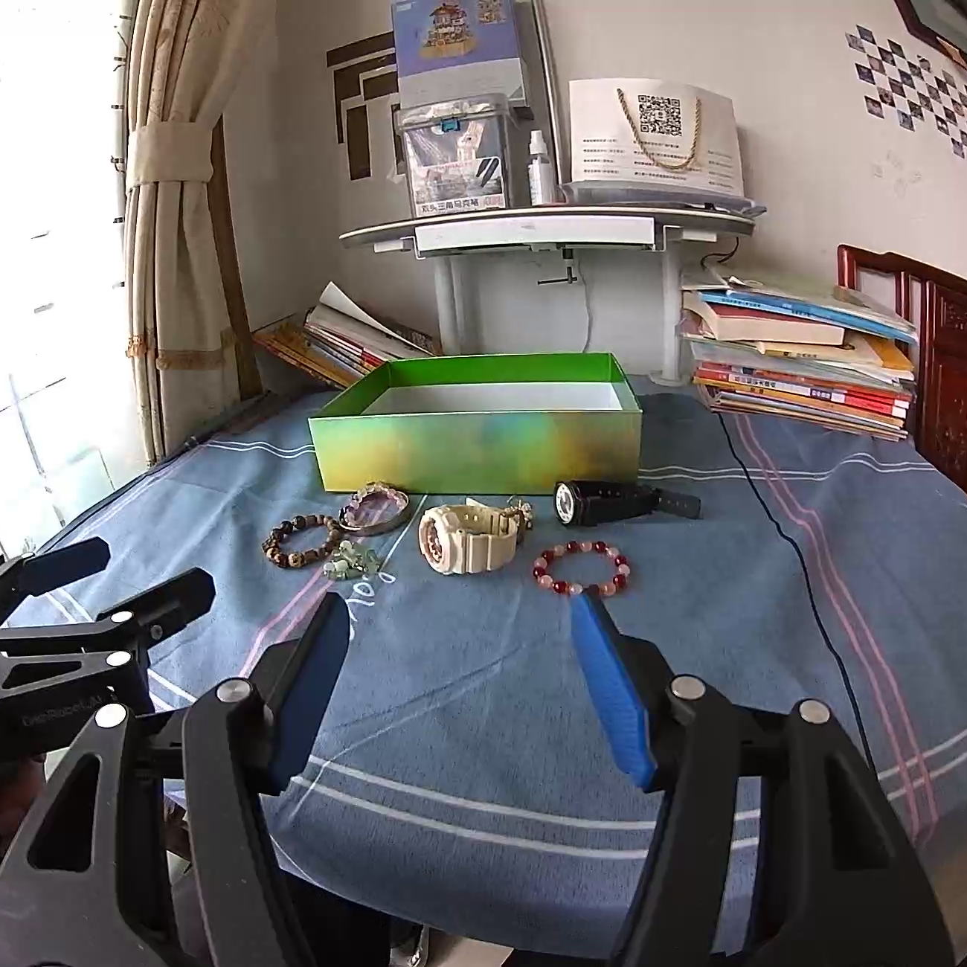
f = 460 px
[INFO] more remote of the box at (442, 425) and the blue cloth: box
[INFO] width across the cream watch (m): 0.068
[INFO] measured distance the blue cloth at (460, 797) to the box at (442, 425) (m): 0.266
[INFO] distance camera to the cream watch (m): 0.273
